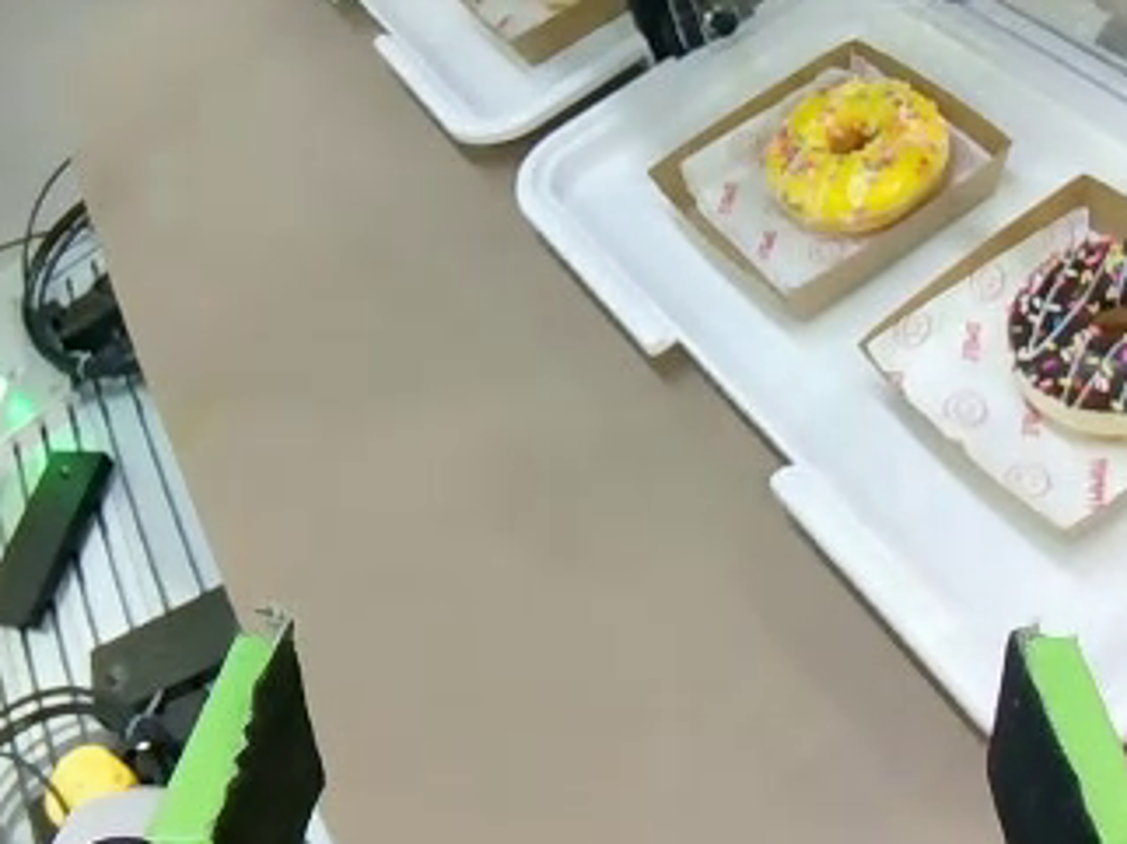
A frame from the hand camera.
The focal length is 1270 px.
1. Determine the physical width of the yellow donut located at [859, 155]. [centimetres] A rough figure will do.
9
2. How far away from the viewer does the yellow donut located at [859, 155] sit? [centimetres] A rough figure will do.
61
3. Looking at this photo, what's the depth of the sprinkled donut located at [1118, 323]? [centimetres] A rough figure will do.
49
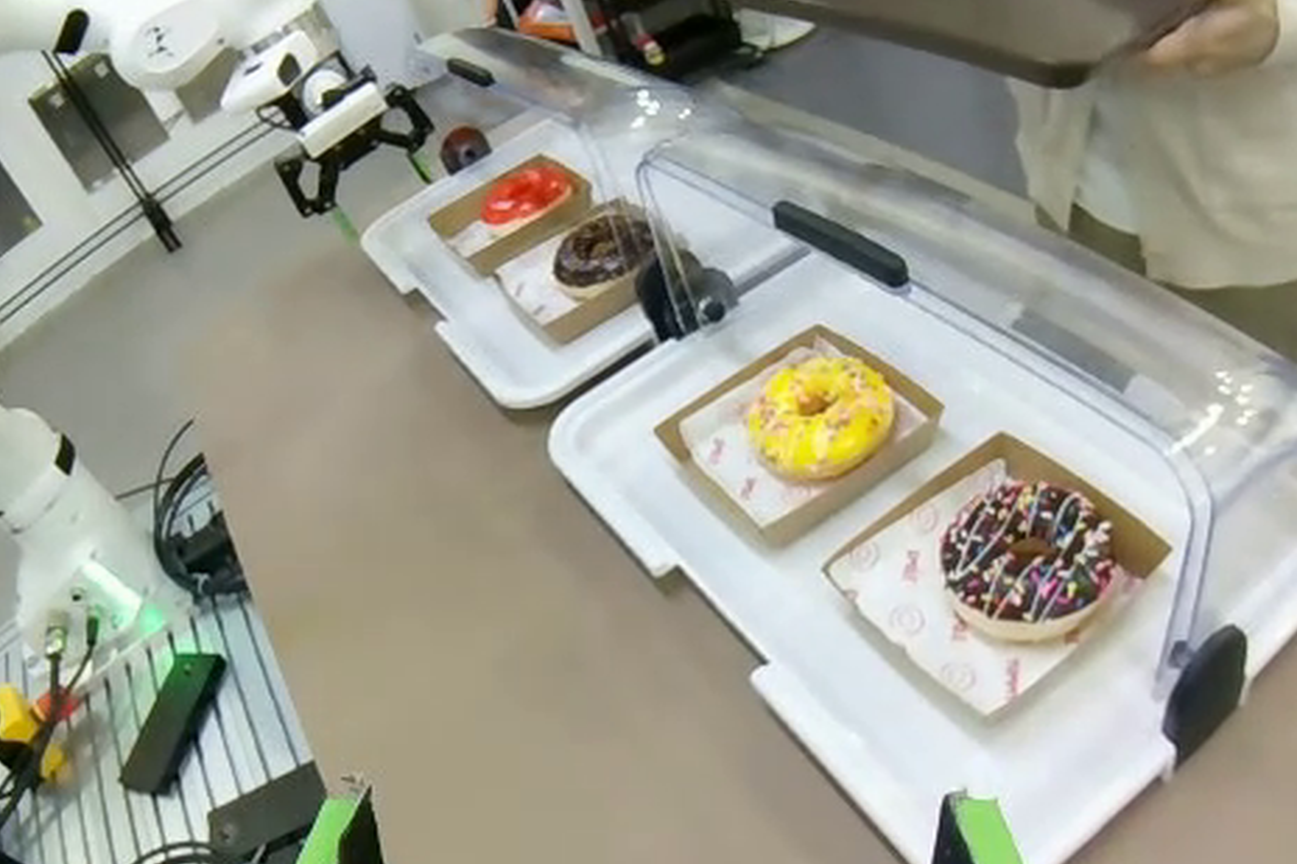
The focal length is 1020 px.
4. How far away from the viewer does the chocolate donut located at [1030, 563] sit? [centimetres] A rough figure will do.
49
5. Looking at this photo, what's the depth of the yellow donut located at [823, 415]? [centimetres] A rough figure will do.
62
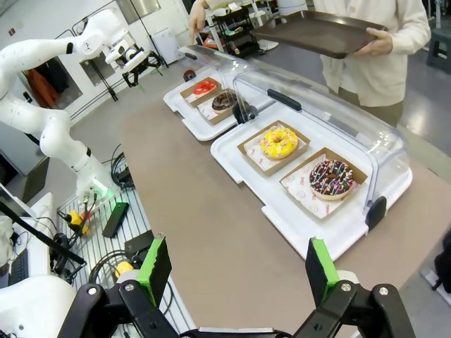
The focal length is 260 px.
6. How far away from the viewer does the sprinkled donut located at [331, 176] sit? [centimetres] A rough figure will do.
49
7. Looking at this photo, what's the depth of the yellow donut located at [279, 142]? [centimetres] A rough figure will do.
62
